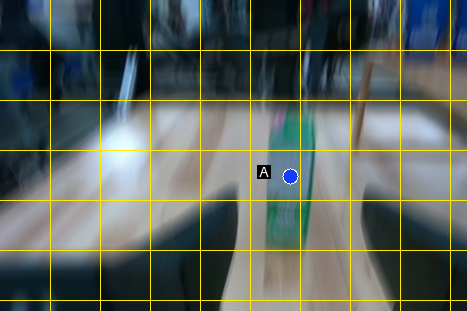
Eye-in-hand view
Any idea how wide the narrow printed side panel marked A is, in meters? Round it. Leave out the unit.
0.04

